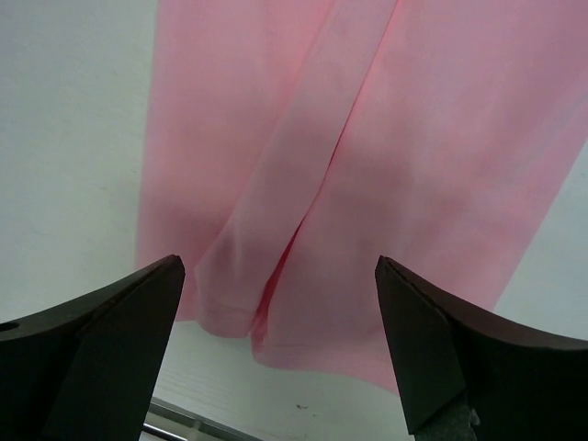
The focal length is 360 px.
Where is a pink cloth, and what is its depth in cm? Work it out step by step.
Position in the image: (327, 135)
Endpoints: (141, 194), (555, 194)
Span in the image = 555 - 141 = 414 px
Actual span ≈ 21.7 cm
Depth = focal length × actual span / span in the image = 360 × 21.7 / 414 = 18.9 cm
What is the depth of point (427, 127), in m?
0.172
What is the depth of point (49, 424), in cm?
7.2
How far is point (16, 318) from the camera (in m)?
0.239
